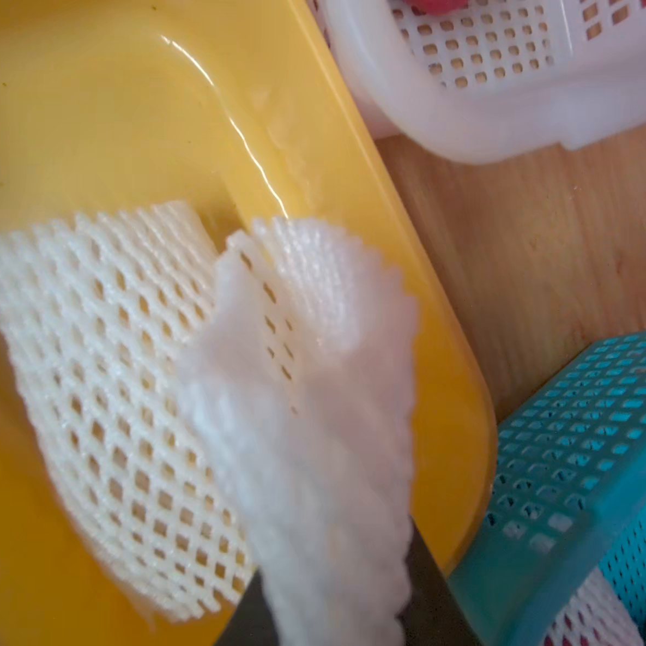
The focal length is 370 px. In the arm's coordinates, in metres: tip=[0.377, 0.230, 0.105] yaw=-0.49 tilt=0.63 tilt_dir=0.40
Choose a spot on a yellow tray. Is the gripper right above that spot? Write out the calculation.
Yellow tray: at (6, 141)
Where the gripper would land: (272, 434)
Error right in the picture ≈ -0.099 m
Error up in the picture ≈ 0.109 m
Picture right, in the arm's axes = (cos(yaw), sin(yaw)) = (cos(-0.49), sin(-0.49)) = (0.882, -0.471)
Picture up, in the arm's axes = (-sin(yaw), cos(yaw)) = (0.471, 0.882)
Move = error right · picture right + error up · picture up = -0.099 · (0.882, -0.471) + 0.109 · (0.471, 0.882) = (-0.036, 0.143) m
New position = tip + move = (0.377, 0.230) + (-0.036, 0.143) = (0.341, 0.373) m
Length of the move = √((-0.036)² + 0.143²) = 0.147 m
Lined up (within 0.02 m)? 0.147 ≥ 0.02, so no
